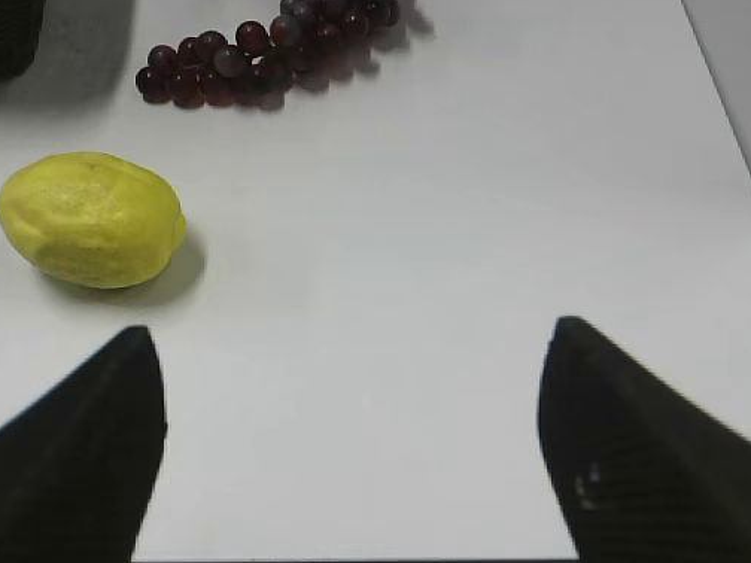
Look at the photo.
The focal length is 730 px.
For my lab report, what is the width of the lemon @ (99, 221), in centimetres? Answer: approx. 8.3 cm
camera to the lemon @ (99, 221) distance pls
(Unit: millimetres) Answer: approx. 327 mm
